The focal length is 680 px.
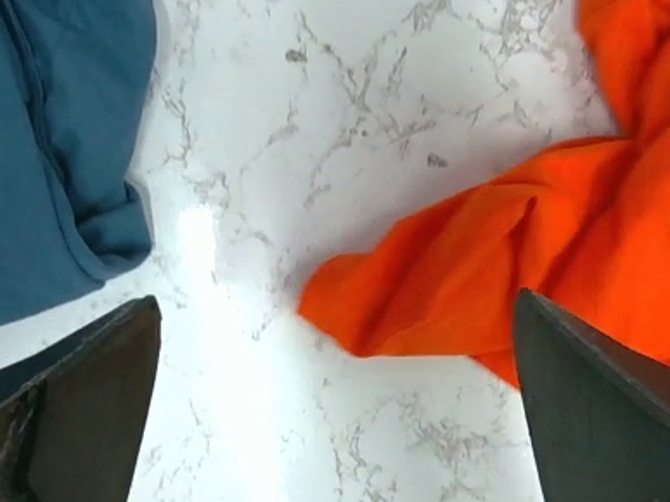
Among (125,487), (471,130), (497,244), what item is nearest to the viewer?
(125,487)

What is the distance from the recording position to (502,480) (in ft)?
1.159

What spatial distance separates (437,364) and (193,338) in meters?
0.122

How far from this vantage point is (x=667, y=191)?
30.3 centimetres

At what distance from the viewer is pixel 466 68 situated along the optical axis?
1.083 ft

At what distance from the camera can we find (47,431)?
0.309ft

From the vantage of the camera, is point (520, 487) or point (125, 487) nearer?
point (125, 487)

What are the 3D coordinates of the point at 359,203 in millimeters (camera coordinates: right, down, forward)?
(12, -24, 333)

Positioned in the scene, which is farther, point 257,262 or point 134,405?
point 257,262

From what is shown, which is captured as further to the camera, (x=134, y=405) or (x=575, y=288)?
(x=575, y=288)

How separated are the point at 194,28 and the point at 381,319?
16.4cm

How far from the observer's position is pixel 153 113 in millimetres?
321

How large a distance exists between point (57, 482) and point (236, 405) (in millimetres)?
244

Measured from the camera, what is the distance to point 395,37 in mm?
326

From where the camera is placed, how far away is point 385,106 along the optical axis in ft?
1.080

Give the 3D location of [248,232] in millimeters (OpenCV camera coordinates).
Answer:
(-42, -9, 330)

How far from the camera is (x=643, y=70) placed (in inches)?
12.69

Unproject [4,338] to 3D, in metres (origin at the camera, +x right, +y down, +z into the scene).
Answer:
(-0.157, 0.041, 0.325)

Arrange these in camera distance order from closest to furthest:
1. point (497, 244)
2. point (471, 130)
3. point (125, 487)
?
point (125, 487) < point (497, 244) < point (471, 130)

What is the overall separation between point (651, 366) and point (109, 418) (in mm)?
89

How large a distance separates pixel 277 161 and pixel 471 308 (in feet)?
0.378

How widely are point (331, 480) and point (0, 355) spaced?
0.564 feet

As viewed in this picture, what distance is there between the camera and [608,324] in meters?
0.311
